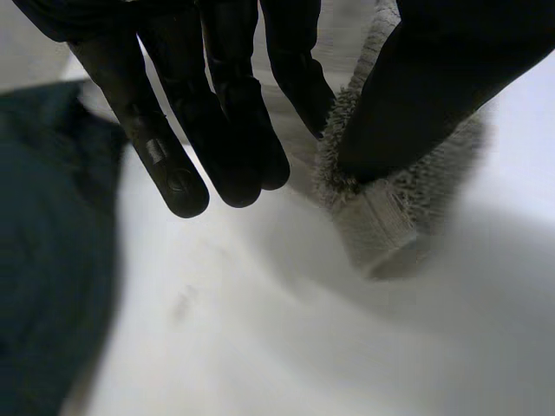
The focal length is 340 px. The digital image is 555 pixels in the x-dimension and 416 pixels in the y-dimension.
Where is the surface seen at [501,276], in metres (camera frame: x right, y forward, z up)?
(0.140, 0.211, -0.041)

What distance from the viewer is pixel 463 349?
0.676 feet

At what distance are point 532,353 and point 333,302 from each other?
118 mm

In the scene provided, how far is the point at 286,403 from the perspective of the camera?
0.752ft

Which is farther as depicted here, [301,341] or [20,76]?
[20,76]

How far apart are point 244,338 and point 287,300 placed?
0.04 metres

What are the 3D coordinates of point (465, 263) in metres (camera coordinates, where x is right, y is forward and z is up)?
(0.121, 0.219, -0.034)

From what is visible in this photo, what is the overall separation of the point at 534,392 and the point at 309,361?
0.13 metres

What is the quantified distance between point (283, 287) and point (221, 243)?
0.212ft

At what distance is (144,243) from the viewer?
1.000 feet

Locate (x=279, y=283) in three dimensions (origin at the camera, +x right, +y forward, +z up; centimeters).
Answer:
(0.1, 25.5, -5.5)

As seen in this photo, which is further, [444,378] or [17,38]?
[17,38]

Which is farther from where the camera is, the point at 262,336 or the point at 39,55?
the point at 39,55

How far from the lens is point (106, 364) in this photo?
285 mm

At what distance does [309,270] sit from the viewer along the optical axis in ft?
0.82

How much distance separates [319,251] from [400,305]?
2.59 inches

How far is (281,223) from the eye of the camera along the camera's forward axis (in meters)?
0.27

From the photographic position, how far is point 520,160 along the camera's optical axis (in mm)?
226

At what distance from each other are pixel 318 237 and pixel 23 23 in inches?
25.16

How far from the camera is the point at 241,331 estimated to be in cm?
25.3

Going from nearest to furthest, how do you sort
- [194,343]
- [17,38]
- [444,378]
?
[444,378] < [194,343] < [17,38]

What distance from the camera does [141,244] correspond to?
12.03 inches

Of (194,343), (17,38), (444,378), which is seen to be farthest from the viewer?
(17,38)
